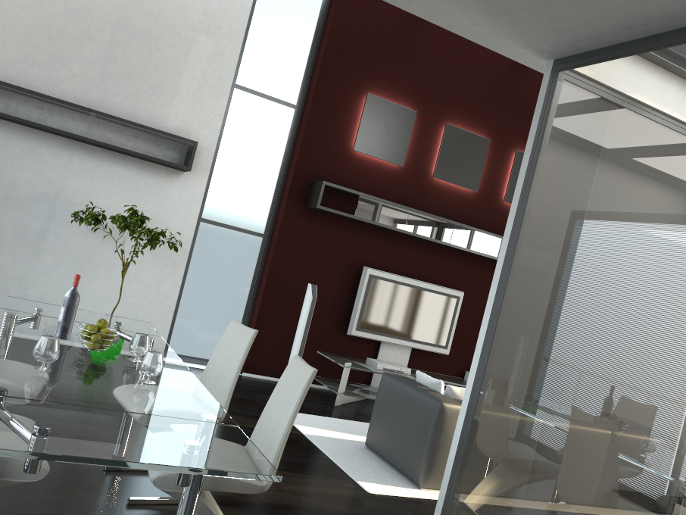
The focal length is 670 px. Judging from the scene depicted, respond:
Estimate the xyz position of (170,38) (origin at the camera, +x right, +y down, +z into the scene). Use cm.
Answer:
(-173, -220, 676)

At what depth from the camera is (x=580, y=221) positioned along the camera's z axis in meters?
3.00

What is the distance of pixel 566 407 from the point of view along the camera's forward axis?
2.82 metres

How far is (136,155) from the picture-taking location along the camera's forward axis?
644cm

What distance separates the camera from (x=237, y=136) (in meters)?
7.35

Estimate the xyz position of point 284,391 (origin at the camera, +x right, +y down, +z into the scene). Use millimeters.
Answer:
(-264, 602, 3019)

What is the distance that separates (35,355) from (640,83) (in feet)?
8.93

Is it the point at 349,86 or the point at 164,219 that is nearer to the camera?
the point at 164,219

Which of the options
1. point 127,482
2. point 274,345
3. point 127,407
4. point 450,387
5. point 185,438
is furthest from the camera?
point 274,345

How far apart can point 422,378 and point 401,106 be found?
3.63 meters

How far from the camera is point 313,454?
5.04 metres

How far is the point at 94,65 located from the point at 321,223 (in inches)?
112

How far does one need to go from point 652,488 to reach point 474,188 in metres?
6.25

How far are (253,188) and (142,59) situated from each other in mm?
1756

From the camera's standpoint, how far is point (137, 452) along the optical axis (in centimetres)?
199

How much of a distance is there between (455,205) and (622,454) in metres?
6.00

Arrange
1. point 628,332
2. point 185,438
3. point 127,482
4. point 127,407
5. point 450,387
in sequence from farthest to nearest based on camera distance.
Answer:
1. point 450,387
2. point 127,482
3. point 628,332
4. point 127,407
5. point 185,438

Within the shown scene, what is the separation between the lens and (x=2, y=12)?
6.13m

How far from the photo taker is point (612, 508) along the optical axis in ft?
8.25

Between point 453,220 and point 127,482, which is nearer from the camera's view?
point 127,482

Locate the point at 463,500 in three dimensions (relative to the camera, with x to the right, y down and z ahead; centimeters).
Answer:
(58, 118, 326)

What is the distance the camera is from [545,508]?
110 inches

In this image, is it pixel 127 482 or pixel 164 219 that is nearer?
pixel 127 482
